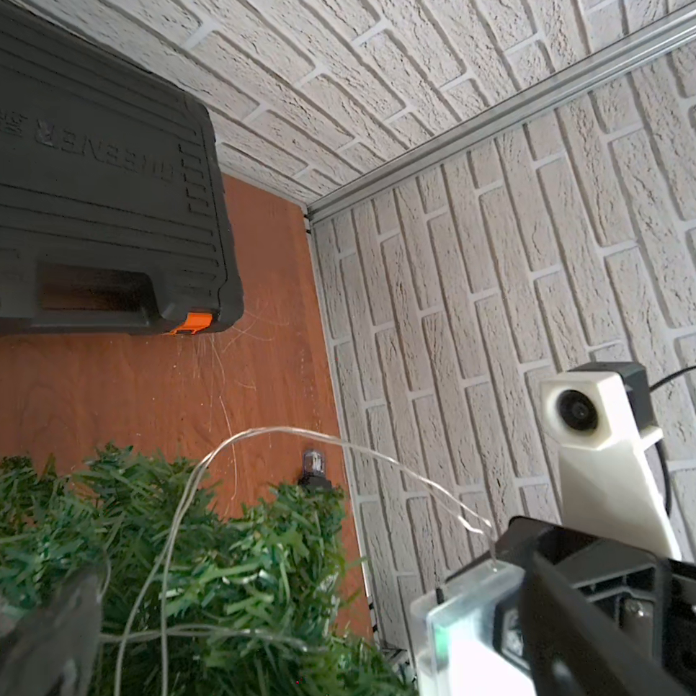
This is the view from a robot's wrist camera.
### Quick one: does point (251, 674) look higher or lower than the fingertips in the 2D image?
lower

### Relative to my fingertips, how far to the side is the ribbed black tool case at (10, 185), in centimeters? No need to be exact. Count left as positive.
+24

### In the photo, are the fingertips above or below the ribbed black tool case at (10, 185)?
below

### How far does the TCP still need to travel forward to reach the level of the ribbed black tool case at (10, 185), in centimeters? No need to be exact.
32

